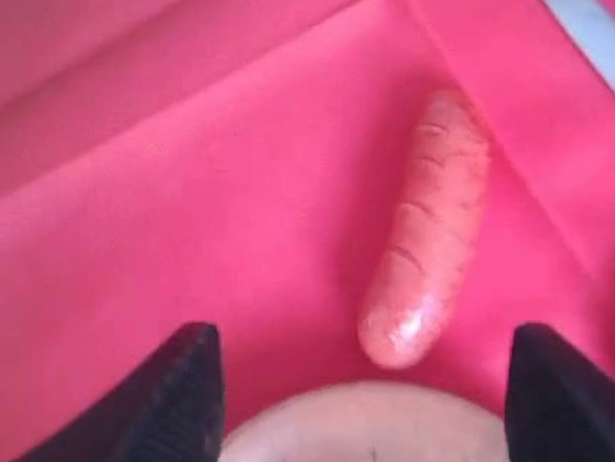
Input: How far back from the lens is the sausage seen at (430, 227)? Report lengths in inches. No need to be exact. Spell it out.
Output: nine inches
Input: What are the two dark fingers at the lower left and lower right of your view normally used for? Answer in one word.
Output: Gripping
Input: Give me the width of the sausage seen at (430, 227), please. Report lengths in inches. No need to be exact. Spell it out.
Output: one inch
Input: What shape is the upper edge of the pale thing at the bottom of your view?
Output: Its upper edge is a smooth, rounded arc.
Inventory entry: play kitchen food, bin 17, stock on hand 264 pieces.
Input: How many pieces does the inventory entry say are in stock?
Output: 264 pieces
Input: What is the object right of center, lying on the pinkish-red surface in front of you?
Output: It is a sausage with small slits cut along it.
